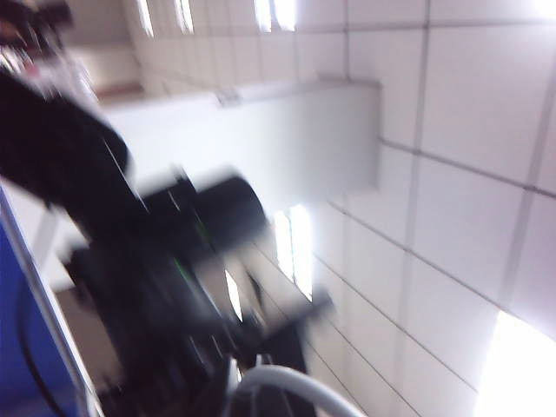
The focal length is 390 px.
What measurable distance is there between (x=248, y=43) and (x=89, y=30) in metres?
2.52

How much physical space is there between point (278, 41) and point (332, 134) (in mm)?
851

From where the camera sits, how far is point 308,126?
188.4 cm

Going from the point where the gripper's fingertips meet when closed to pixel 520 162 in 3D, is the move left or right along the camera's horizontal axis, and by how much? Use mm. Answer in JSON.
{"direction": "right", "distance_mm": 851}

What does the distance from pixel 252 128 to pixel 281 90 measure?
0.23 metres

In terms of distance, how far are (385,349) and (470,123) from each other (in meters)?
1.52

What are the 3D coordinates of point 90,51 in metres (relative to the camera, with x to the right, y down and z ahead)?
(-2.086, -1.688, 4.308)

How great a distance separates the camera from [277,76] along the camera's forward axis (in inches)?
99.71

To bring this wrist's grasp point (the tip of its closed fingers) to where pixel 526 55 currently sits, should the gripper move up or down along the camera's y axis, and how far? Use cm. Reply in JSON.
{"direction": "up", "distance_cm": 53.5}

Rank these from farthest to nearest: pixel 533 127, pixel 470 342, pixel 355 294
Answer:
pixel 355 294
pixel 470 342
pixel 533 127

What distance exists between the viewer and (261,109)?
176.3 cm

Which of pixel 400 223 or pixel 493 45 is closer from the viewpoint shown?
pixel 493 45

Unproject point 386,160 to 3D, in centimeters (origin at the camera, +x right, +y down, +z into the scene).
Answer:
(52.9, -24.1, 202.7)

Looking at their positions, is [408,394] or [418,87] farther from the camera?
[408,394]

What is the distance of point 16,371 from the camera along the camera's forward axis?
0.68 m

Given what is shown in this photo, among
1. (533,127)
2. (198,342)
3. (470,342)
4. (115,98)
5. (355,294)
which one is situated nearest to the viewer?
(198,342)

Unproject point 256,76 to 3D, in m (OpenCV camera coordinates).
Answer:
(-0.177, -0.885, 2.670)

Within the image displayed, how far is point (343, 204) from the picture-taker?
7.964 feet

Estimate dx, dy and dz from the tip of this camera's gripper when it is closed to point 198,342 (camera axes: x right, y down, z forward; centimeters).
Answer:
(-3.5, 3.4, 11.2)

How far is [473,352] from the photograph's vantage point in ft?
6.01

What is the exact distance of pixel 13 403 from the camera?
0.70 m

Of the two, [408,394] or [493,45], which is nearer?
[493,45]

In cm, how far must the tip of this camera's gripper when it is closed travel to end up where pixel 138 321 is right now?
14.0

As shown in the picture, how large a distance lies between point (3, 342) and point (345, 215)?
199.4 cm

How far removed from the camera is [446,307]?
1912 mm

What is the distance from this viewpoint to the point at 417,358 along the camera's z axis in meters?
2.21

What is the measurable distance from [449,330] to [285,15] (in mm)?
1949
